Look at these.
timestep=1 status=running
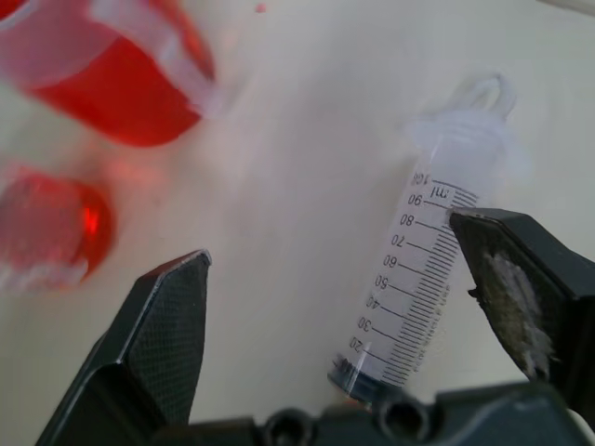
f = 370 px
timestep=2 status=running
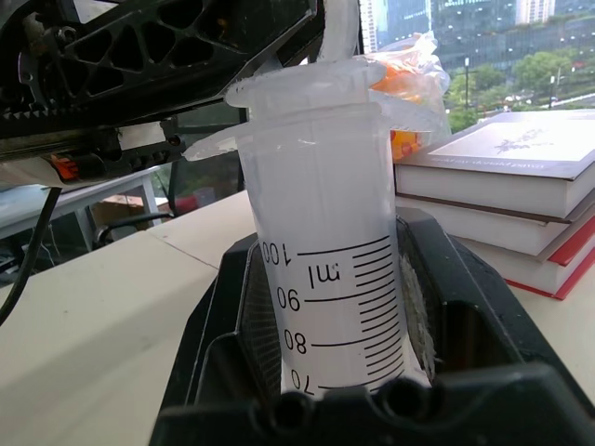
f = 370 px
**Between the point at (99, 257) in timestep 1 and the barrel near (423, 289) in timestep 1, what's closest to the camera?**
barrel near (423, 289) in timestep 1

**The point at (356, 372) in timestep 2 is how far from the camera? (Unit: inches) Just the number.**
3.2

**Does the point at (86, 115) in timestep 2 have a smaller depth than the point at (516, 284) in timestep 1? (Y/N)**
N

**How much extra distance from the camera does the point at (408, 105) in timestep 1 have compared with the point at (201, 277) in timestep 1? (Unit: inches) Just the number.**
2.8

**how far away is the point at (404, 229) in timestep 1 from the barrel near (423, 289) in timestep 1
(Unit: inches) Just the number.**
0.9

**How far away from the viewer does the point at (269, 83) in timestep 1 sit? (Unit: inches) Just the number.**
7.4

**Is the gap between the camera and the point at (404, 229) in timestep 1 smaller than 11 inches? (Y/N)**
Y

